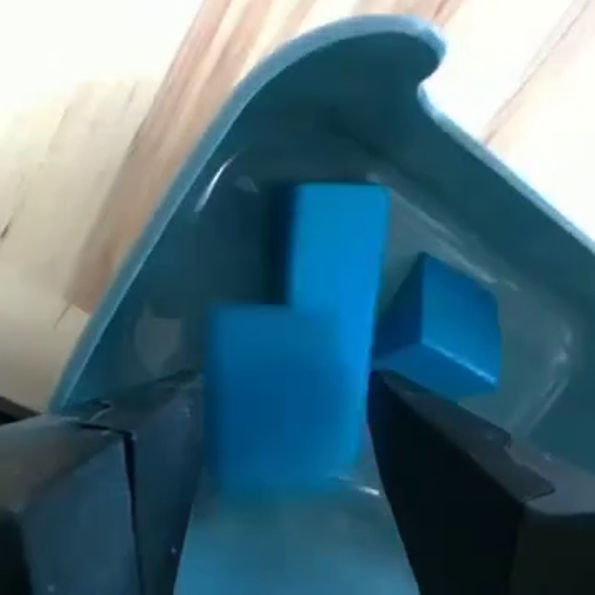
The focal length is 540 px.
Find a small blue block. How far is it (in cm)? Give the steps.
Location: (440, 328)
Opposite edges: (390, 306), (499, 354)
Span in pixels = sqrt((499 - 390)**2 + (354 - 306)**2) = 119 px
Real span ~ 3.2 cm
Distance from the camera = focal length * real span / span in pixels = 540 * 3.2 / 119 = 14.5 cm
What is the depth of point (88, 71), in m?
0.122
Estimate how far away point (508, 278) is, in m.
0.154
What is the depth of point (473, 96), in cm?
14.4
